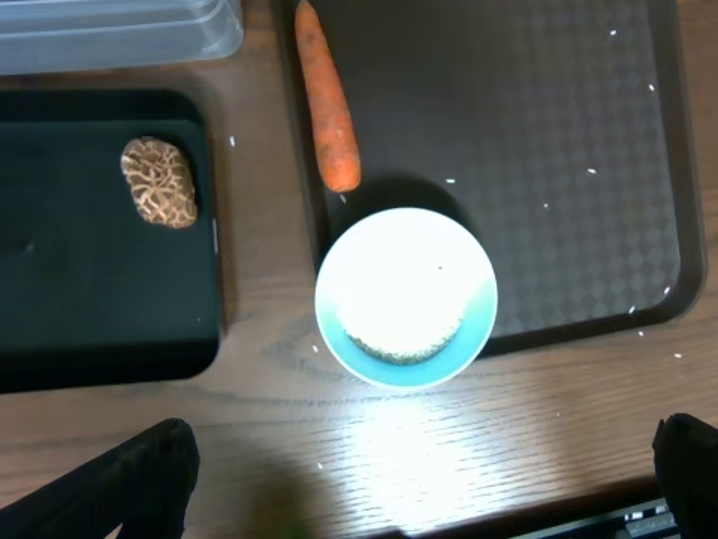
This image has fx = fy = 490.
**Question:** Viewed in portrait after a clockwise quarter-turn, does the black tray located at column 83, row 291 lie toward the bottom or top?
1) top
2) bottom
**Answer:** 1

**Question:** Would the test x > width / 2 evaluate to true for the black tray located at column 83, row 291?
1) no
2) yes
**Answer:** 1

